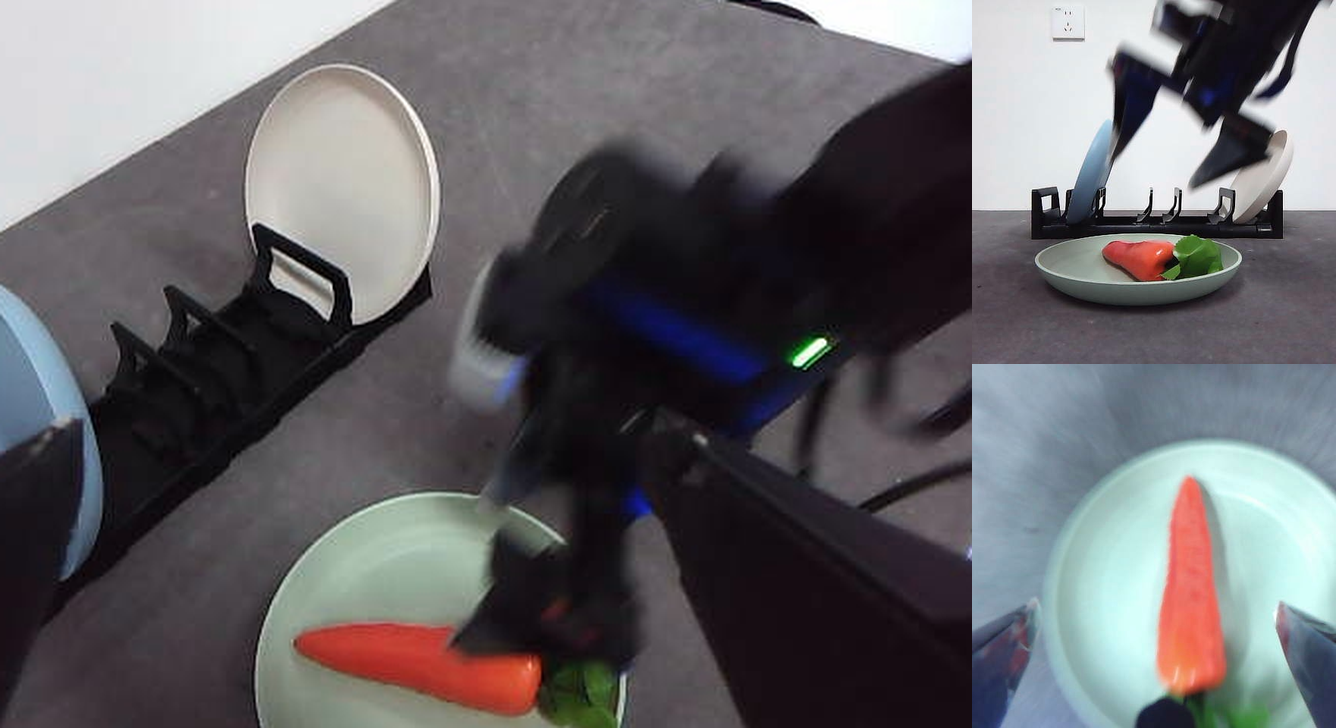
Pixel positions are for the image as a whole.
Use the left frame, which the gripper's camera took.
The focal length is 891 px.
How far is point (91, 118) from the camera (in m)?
0.916
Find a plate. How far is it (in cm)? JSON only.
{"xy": [354, 579], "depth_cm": 54.9}
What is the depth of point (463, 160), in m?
0.868
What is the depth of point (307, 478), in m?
0.620
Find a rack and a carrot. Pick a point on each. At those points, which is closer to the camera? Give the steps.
Rack: pixel (233, 361), depth ≈ 68.8 cm
Carrot: pixel (410, 668), depth ≈ 48.9 cm
Compare the depths: 48.9 < 68.8
Closer to the camera: carrot
